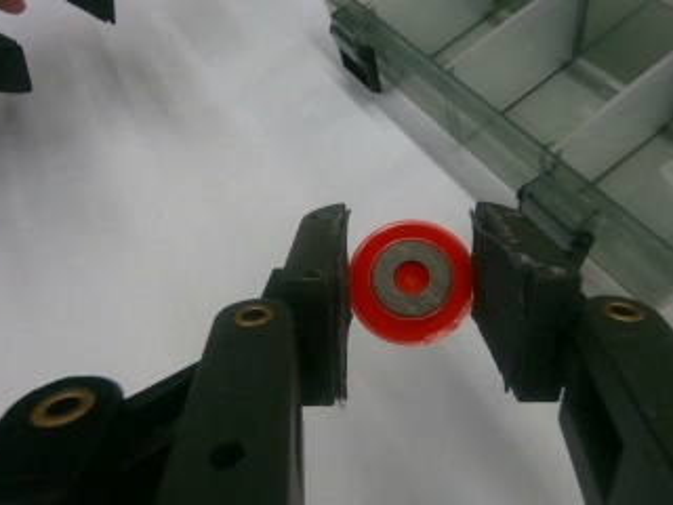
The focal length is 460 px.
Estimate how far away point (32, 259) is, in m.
0.226
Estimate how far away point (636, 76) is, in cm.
17.2
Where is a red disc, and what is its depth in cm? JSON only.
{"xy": [417, 238], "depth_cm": 9.3}
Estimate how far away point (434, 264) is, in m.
0.092
